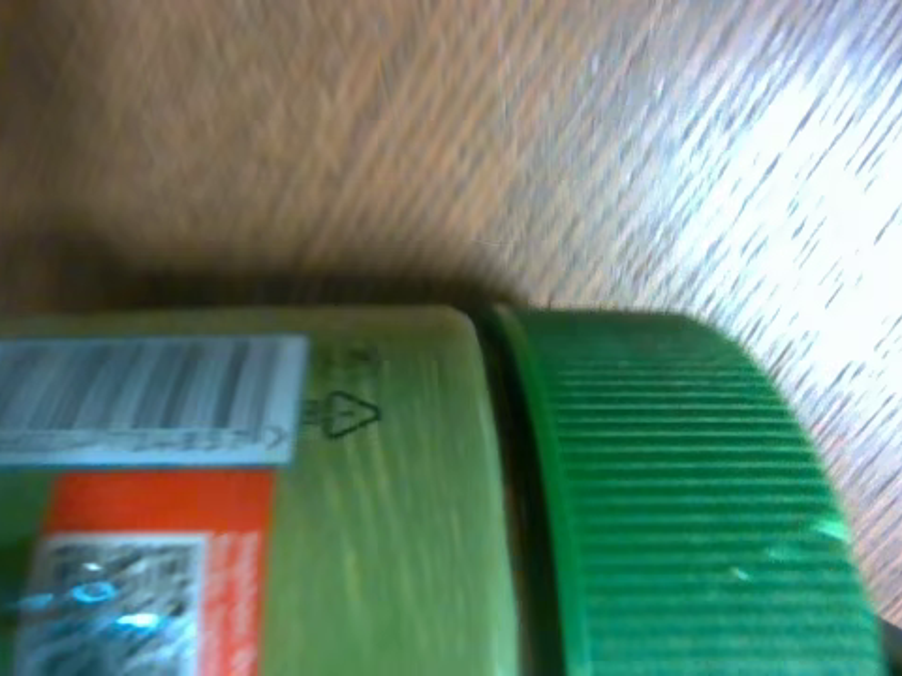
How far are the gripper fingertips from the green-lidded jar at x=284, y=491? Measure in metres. ~0.042 metres
